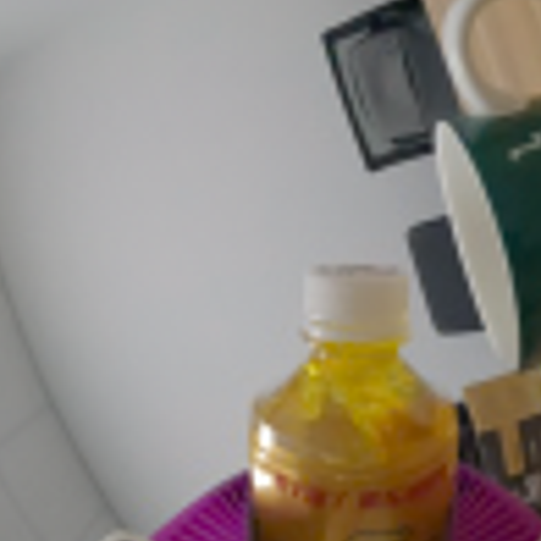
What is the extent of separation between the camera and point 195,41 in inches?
61.84

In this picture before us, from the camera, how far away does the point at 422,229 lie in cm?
136.8

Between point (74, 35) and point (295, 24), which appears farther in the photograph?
point (74, 35)

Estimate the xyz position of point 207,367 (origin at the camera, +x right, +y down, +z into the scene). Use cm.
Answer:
(-24.7, 36.1, 179.5)

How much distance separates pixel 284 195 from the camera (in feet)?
5.27

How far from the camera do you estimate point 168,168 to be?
167.8cm

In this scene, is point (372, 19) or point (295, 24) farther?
point (295, 24)

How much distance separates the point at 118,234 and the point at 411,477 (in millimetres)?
1790

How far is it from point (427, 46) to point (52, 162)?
1482mm

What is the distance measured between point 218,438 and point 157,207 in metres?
0.93

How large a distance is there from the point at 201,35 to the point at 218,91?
0.735 feet

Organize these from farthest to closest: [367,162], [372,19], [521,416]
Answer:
[367,162], [372,19], [521,416]

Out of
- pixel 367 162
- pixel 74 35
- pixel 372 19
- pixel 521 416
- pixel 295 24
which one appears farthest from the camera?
pixel 74 35

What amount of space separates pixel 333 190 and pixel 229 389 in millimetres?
833

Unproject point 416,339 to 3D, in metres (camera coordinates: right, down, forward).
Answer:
(0.501, 0.240, 1.604)

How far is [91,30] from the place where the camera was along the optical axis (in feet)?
5.41

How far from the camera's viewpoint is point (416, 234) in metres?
1.38

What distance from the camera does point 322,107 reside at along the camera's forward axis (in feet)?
5.00

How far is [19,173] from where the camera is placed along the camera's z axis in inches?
72.09

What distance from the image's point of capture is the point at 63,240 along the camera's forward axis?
1.83 meters

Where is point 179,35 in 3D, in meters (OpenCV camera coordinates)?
(-0.359, -0.837, 1.580)

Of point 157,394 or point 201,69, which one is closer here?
point 201,69

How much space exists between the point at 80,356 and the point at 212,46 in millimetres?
1329
